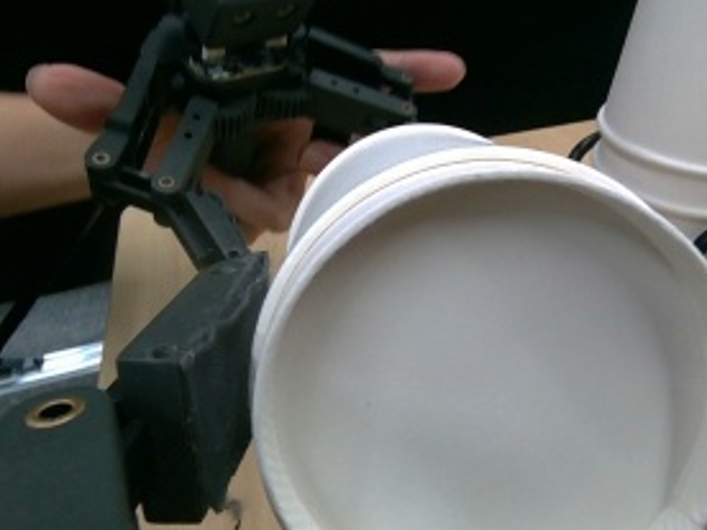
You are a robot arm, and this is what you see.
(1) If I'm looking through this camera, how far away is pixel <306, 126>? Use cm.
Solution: The depth is 24.8 cm.
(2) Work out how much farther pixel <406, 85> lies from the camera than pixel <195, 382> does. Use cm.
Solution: Pixel <406, 85> sits 18.6 cm further back.
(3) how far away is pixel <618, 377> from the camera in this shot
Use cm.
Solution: Its depth is about 7.4 cm.
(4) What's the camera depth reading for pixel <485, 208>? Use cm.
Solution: Pixel <485, 208> sits about 7.1 cm away.
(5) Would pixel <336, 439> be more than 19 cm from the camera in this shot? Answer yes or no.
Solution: no
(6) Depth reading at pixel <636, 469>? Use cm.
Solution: Approximately 7.6 cm.
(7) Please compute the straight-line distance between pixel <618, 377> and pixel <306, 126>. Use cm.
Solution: Best guess: 19.9 cm.
